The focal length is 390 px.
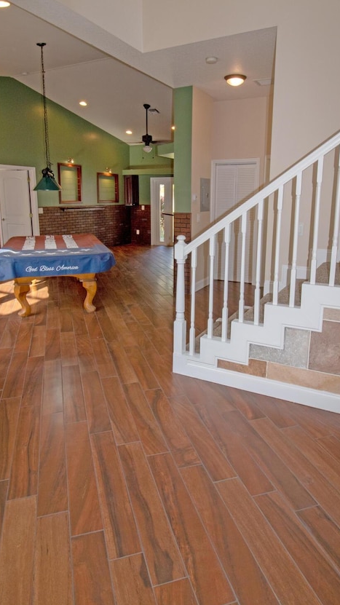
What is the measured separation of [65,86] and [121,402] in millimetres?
6707

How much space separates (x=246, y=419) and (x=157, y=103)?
679 cm

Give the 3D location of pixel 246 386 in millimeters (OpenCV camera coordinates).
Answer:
(552, 602, 2870)

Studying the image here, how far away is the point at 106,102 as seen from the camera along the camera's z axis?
7732mm

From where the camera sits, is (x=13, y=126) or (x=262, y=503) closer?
(x=262, y=503)

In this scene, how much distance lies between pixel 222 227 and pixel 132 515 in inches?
71.3

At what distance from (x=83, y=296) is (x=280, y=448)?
12.2 feet

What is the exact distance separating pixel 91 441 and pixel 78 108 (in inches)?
316

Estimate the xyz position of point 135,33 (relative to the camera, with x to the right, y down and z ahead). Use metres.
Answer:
(-0.35, -2.72, 3.73)

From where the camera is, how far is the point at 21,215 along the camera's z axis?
24.8 feet

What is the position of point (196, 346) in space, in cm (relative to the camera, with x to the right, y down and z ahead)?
(22, 36, 327)

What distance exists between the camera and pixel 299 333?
8.52 ft

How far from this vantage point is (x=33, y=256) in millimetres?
4268

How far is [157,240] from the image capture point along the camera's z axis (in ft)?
37.3

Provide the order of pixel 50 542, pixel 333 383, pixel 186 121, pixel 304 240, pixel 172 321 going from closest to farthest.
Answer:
pixel 50 542 < pixel 333 383 < pixel 304 240 < pixel 172 321 < pixel 186 121

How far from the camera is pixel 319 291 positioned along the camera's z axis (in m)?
2.44

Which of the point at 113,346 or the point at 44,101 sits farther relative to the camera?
the point at 44,101

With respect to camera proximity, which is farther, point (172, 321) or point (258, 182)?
point (258, 182)

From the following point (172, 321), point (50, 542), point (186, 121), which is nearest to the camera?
point (50, 542)

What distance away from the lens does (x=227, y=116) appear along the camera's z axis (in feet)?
18.5

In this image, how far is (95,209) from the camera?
975 cm

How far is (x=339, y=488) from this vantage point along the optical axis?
1.97 meters

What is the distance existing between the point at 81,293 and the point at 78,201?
14.7ft
